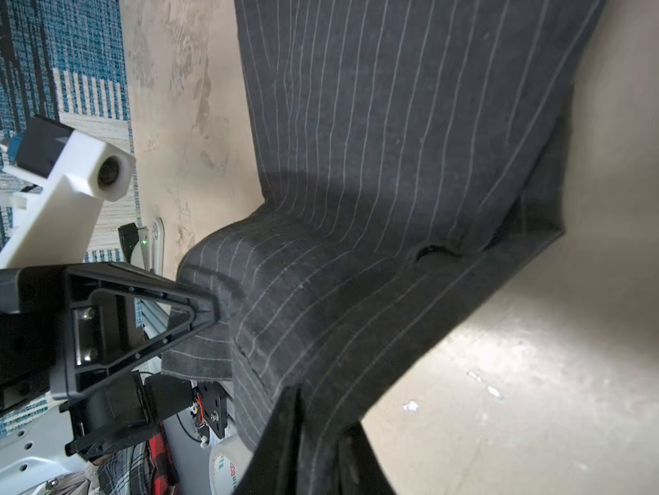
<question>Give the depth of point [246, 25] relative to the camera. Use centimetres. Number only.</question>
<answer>20.9</answer>
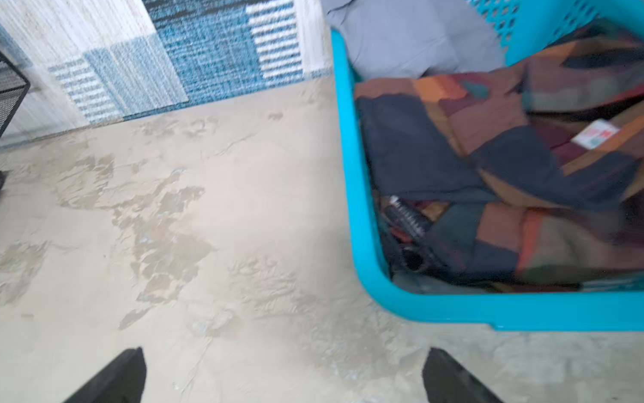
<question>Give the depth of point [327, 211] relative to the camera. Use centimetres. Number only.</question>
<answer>32.4</answer>
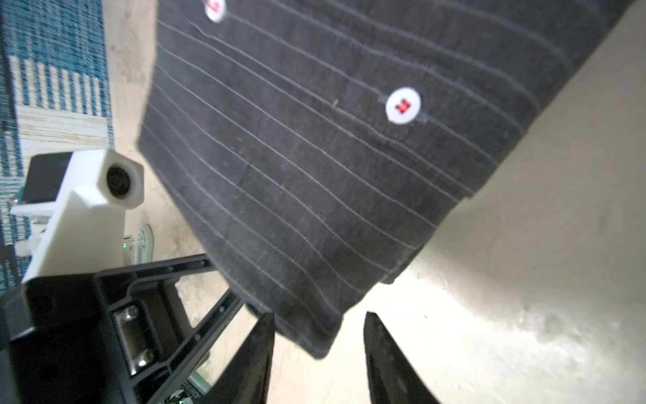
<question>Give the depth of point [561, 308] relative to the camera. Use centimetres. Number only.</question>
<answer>9.8</answer>
